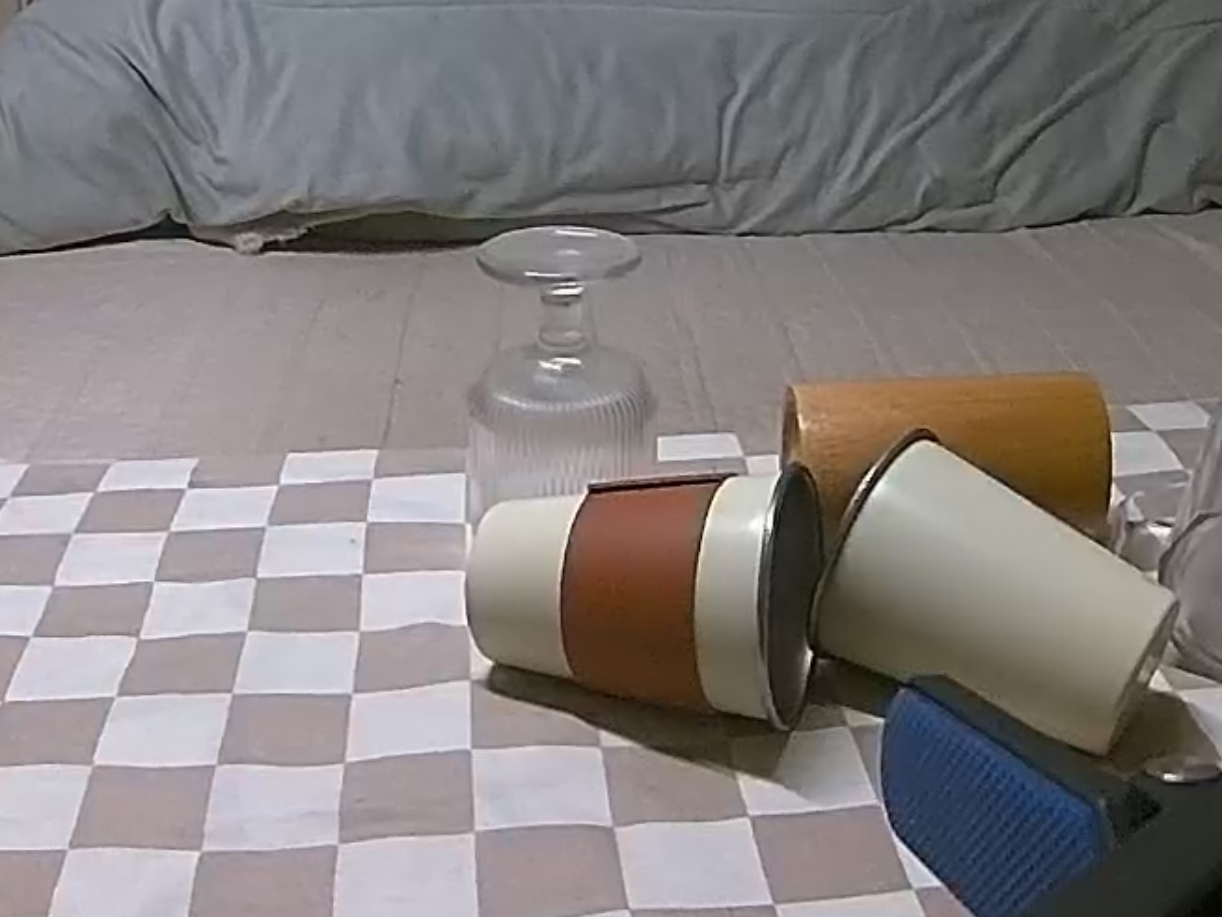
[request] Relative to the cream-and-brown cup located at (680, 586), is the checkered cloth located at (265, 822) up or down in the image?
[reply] down
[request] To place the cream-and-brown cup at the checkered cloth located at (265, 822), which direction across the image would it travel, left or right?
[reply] left
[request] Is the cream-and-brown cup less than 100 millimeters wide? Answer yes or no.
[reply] yes
